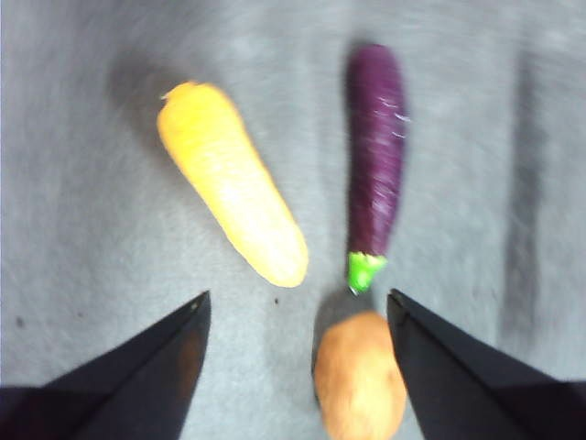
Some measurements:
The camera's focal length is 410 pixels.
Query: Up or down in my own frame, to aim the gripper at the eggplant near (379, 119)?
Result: up
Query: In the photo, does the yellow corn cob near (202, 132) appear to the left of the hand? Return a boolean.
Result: true
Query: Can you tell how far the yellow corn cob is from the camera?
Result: approx. 228 millimeters
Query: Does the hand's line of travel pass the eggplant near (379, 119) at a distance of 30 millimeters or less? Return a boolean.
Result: false
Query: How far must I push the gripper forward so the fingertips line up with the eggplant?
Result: approx. 173 millimeters
